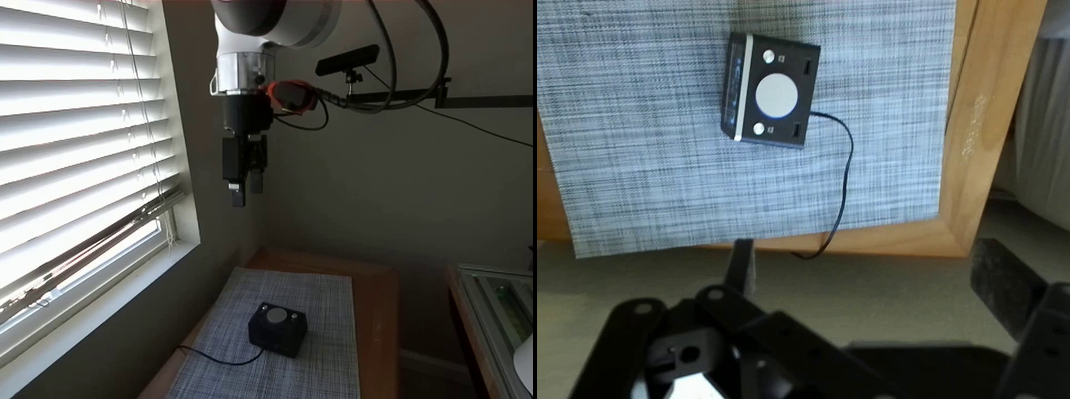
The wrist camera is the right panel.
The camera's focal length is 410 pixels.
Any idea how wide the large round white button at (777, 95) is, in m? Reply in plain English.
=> The large round white button at (777, 95) is approximately 0.041 metres in width.
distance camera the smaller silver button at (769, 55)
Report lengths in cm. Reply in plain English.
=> The range from the camera to the smaller silver button at (769, 55) is 37.1 centimetres.
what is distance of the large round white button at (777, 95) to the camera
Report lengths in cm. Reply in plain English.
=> From where the picture was taken, the large round white button at (777, 95) is about 38.2 centimetres away.
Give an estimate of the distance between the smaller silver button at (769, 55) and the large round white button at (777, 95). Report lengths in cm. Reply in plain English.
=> In the real scene, the smaller silver button at (769, 55) and the large round white button at (777, 95) are separated by 3.6 centimetres, point to point.
